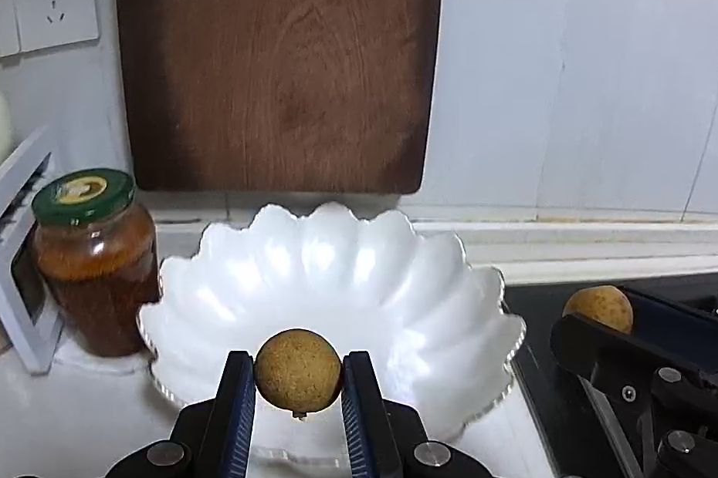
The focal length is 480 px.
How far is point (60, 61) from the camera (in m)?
0.388
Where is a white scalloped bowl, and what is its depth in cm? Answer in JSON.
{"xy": [381, 289], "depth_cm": 44.4}
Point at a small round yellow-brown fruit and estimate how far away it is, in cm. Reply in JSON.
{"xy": [296, 365], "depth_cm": 11.1}
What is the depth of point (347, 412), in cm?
10.6
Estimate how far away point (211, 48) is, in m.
0.363
